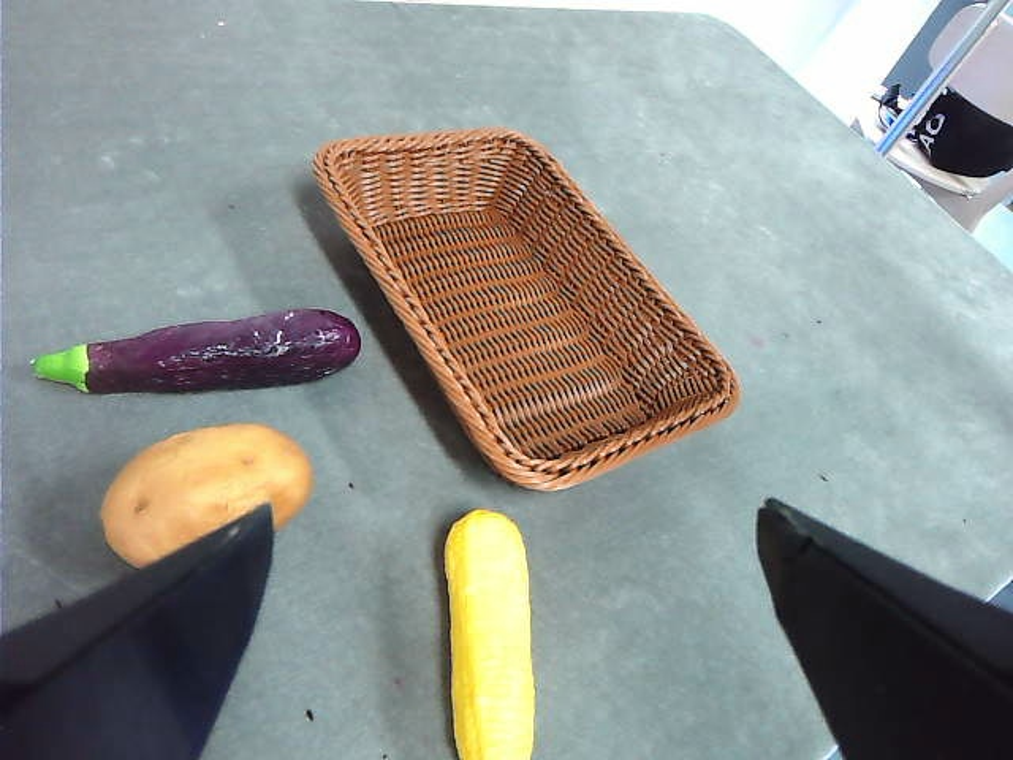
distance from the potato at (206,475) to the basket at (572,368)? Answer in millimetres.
It comes to 267 millimetres.

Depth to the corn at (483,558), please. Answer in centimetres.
Somewhere near 36.6 centimetres.

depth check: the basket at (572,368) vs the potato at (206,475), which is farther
The basket sits farther back.

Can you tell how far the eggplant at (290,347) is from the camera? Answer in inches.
That's 16.4 inches.

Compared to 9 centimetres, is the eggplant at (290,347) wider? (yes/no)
no

